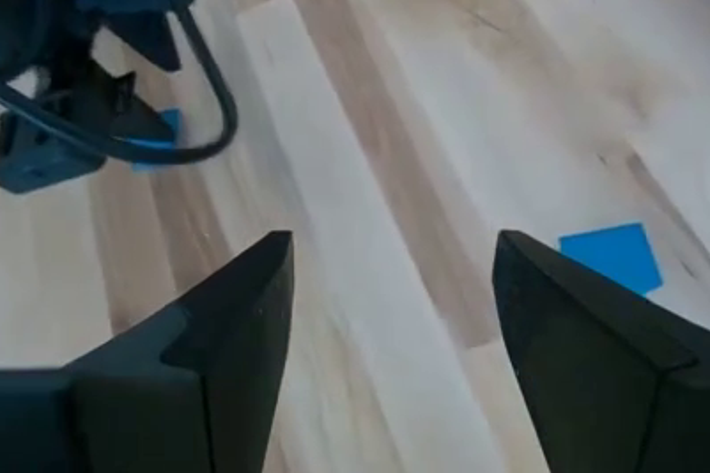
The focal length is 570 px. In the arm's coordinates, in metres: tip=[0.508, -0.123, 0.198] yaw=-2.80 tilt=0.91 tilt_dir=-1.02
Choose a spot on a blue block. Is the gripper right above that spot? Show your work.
Blue block: pixel (611, 250)
Going straight down, the gripper lands at: (468, 399)
Error right in the picture ≈ 0.074 m
Error up in the picture ≈ 0.060 m
Picture right, in the arm's axes = (cos(yaw), sin(yaw)) = (cos(-2.80), sin(-2.80)) = (-0.942, -0.335)
Picture up, in the arm's axes = (-sin(yaw), cos(yaw)) = (0.335, -0.942)
Move = error right × picture right + error up × picture up = 0.074 × (-0.942, -0.335) + 0.060 × (0.335, -0.942) = (-0.050, -0.081) m
New position = tip + move = (0.508, -0.123) + (-0.050, -0.081) = (0.458, -0.204) m
Length of the move = √((-0.050)² + (-0.081)²) = 0.095 m
Lined up (within 0.02 m)? 0.095 ≥ 0.02, so no
